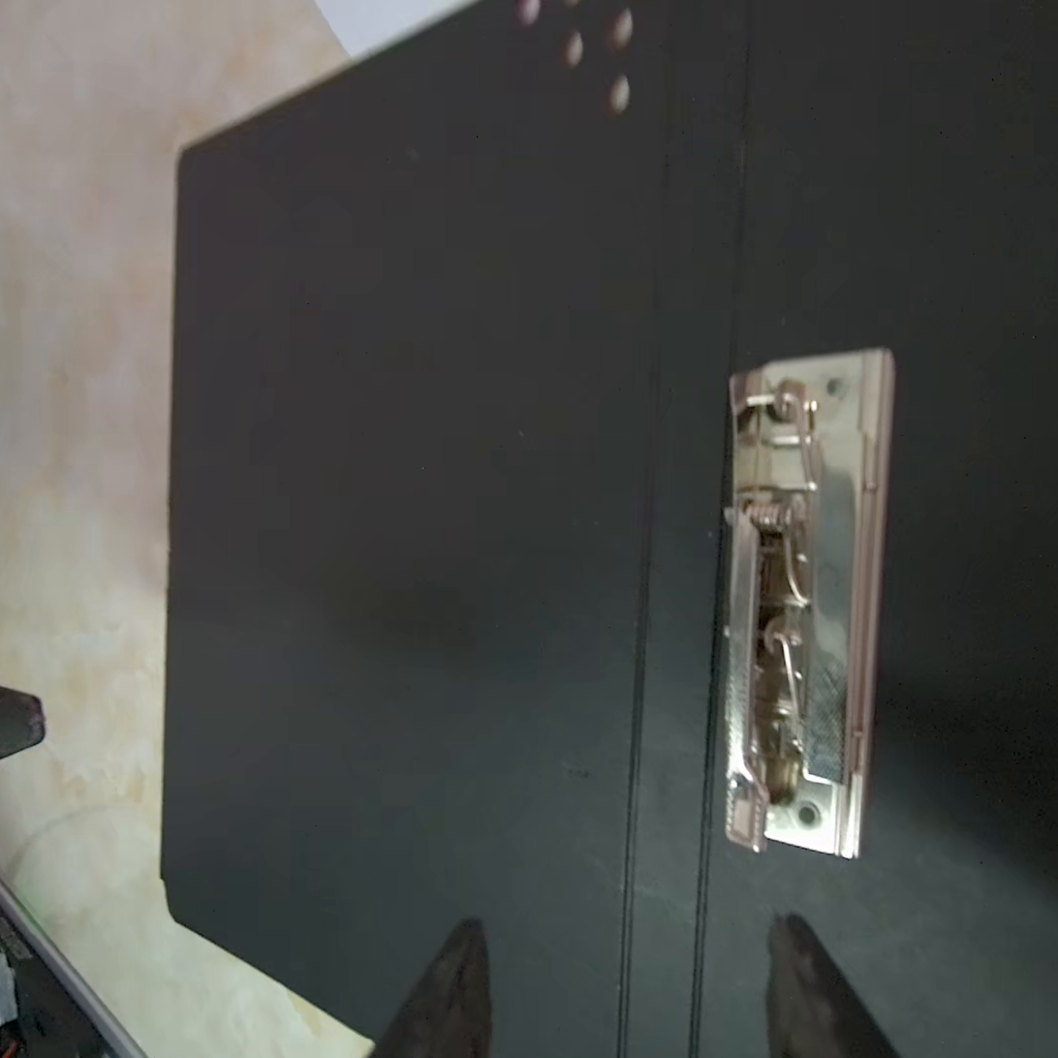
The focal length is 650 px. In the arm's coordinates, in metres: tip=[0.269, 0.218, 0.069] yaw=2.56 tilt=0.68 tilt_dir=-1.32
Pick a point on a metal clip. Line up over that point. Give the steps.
Metal clip: at (808, 457)
Going straight down, the gripper lands at: (762, 810)
Gap right in the picture: about 0.010 m
Gap up in the picture: about 0.075 m
Picture right, in the arm's axes = (cos(yaw), sin(yaw)) = (cos(2.56), sin(2.56)) = (-0.836, 0.549)
Picture up, in the arm's axes = (-sin(yaw), cos(yaw)) = (-0.549, -0.836)
Move = gap right * picture right + gap up * picture up = 0.010 * (-0.836, 0.549) + 0.075 * (-0.549, -0.836) = (-0.050, -0.057) m
Goal = tip + move = (0.269, 0.218) + (-0.050, -0.057) = (0.219, 0.161) m
Length of the move = sqrt((-0.050)^2 + (-0.057)^2) = 0.076 m
Lined up already (within 0.02 m)? 0.076 >= 0.02, so no
